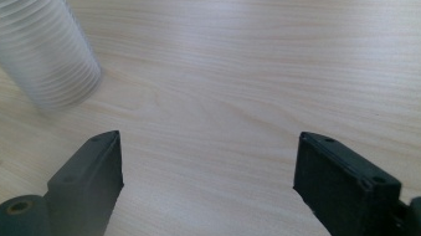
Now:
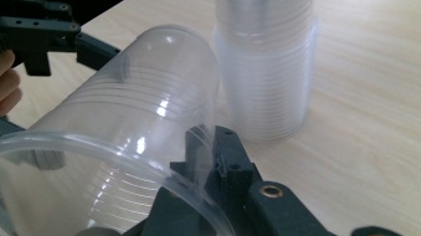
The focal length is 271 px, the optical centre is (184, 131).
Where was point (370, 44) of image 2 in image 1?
[160, 8]
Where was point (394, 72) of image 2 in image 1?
[175, 26]
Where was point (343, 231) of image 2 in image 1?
[124, 163]
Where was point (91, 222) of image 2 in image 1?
out of view
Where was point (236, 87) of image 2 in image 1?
[1, 55]
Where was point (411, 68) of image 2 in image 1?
[187, 21]
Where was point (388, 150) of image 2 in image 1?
[165, 87]
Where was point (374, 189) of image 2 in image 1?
[152, 120]
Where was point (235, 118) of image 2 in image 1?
[26, 92]
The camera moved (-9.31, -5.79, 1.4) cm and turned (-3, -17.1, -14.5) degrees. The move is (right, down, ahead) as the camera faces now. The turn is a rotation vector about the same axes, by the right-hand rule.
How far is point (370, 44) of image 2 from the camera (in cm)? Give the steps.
Match in image 1: (160, 8)
Lens distortion: small
Without the rotation = (160, 8) rotated by (3, 17.1, 14.5) degrees = (277, -6)
Shift in x = 277 - 370 = -93 px
Pixels from centre = 277 - 184 = 93 px
Depth = (focal length · move right - pixels from centre · move ahead) / shift = (271 · (-9.31) - 93 · 1.4) / (-93) = (-2523.01 - 130.2) / (-93) = -2653.21 / (-93) = 28.5 cm
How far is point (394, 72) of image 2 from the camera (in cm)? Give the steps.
Match in image 1: (175, 26)
Lens distortion: small
Without the rotation = (175, 26) rotated by (3, 17.1, 14.5) degrees = (289, 15)
Shift in x = 289 - 394 = -105 px
Pixels from centre = 289 - 184 = 105 px
Depth = (focal length · move right - pixels from centre · move ahead) / shift = (271 · (-9.31) - 105 · 1.4) / (-105) = (-2523.01 - 147) / (-105) = -2670.01 / (-105) = 25.4 cm
